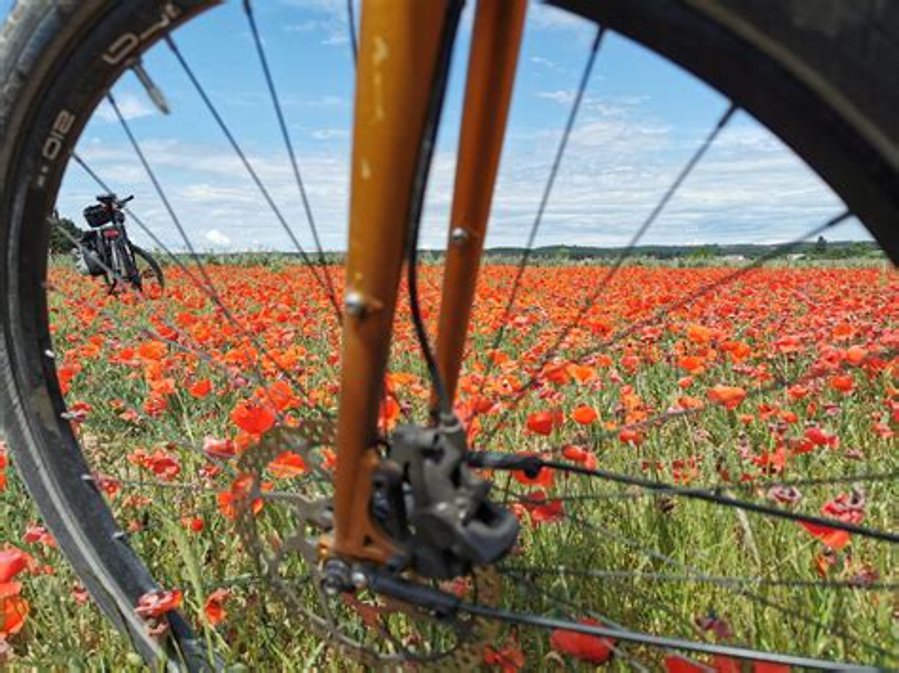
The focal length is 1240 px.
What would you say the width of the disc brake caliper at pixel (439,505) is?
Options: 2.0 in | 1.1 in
2.0 in
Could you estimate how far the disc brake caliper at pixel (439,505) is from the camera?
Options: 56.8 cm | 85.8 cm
56.8 cm
